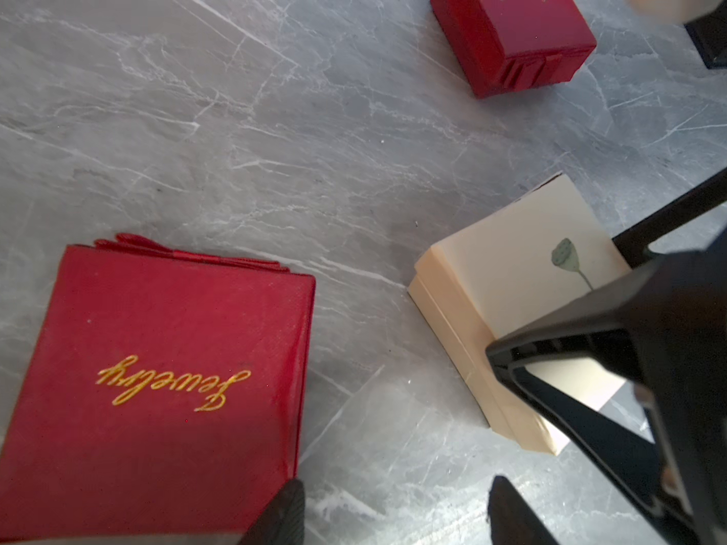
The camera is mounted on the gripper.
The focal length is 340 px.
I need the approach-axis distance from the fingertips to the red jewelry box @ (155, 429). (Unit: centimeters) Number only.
2.0

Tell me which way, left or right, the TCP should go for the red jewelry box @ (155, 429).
left

